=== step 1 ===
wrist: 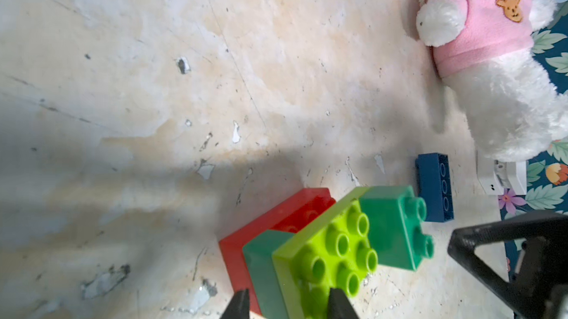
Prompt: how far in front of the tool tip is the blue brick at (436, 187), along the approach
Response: Roughly 166 millimetres

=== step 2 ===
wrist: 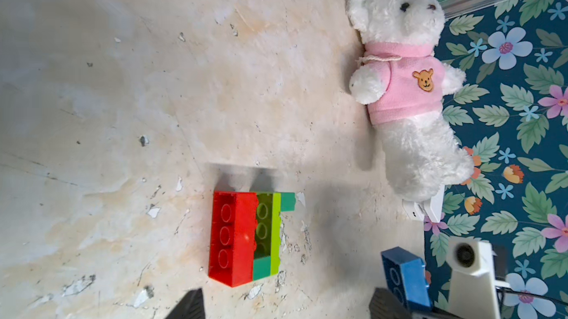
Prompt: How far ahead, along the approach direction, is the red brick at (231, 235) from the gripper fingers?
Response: Roughly 95 millimetres

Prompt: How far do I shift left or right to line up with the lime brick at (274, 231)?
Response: Left 15 millimetres

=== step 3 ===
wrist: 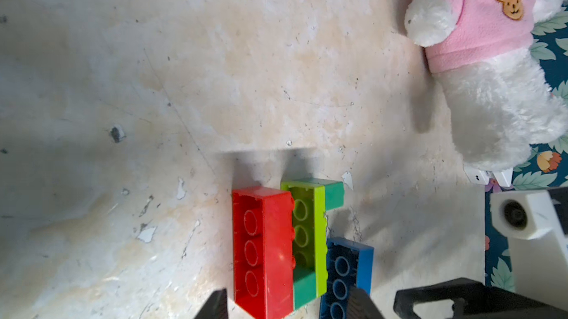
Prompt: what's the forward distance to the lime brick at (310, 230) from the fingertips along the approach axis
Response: Roughly 69 millimetres

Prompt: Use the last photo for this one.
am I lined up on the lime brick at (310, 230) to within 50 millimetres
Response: Yes

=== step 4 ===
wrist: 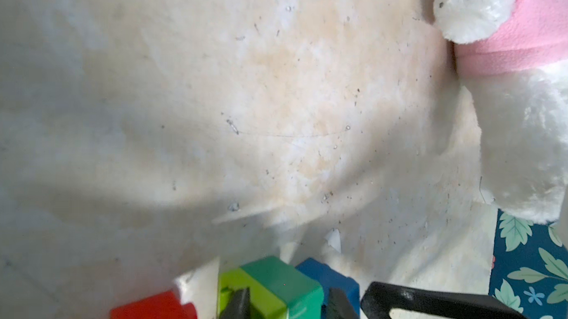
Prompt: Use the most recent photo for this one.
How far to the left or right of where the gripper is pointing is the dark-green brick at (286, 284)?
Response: Left 2 millimetres

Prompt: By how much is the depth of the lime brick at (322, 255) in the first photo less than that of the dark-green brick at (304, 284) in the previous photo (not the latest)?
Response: 62 millimetres

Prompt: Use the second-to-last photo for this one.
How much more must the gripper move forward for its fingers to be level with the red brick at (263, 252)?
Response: Roughly 43 millimetres

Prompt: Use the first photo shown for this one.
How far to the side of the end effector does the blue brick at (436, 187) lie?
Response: Right 143 millimetres

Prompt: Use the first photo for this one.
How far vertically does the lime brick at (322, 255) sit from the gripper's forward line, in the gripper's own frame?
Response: Up 9 millimetres

